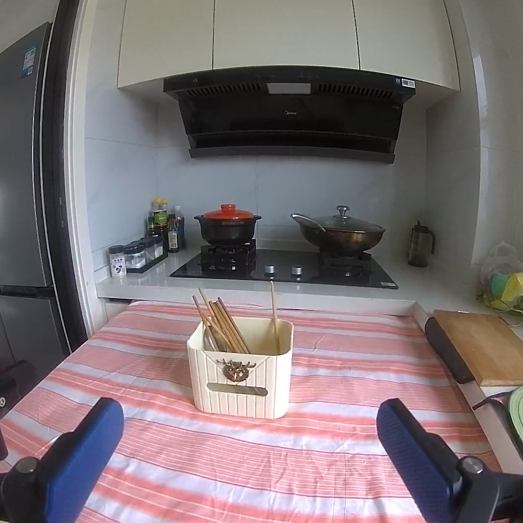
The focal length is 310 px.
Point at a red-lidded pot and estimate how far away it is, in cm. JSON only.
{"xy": [227, 227], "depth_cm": 107.2}
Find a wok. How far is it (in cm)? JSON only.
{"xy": [341, 233], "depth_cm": 94.9}
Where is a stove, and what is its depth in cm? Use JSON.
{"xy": [238, 263], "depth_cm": 111.3}
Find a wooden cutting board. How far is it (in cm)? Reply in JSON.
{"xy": [492, 351], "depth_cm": 49.3}
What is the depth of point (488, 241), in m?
0.767
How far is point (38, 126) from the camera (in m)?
0.718
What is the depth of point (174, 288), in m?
0.921
